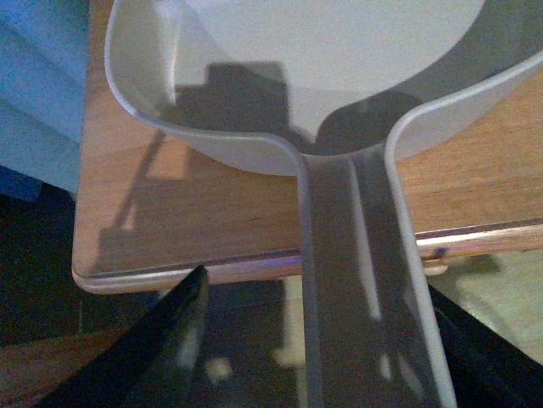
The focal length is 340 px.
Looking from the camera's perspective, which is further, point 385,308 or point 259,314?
point 259,314

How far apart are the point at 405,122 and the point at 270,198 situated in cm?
9.0

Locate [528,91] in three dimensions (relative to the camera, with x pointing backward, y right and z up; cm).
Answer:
(-16.3, 12.5, 5.7)

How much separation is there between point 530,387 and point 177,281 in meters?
0.16

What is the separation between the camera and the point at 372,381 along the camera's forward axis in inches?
3.25

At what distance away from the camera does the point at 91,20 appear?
0.24 metres

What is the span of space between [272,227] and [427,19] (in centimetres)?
14.3

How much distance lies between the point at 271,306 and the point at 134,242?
20.79 inches

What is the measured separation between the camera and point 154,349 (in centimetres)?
6.8

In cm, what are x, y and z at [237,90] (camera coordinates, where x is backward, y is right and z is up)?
(-20.0, -2.0, 7.0)

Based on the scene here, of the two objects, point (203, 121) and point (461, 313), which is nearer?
point (461, 313)

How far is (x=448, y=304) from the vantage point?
0.08 meters

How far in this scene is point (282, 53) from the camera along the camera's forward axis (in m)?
0.20

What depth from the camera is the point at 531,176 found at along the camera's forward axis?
15.4 cm

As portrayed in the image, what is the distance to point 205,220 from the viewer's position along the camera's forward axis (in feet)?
0.60

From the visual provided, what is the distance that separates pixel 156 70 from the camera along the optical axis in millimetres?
206

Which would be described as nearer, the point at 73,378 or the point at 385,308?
the point at 73,378

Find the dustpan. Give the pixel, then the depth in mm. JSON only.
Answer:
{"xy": [339, 59], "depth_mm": 192}
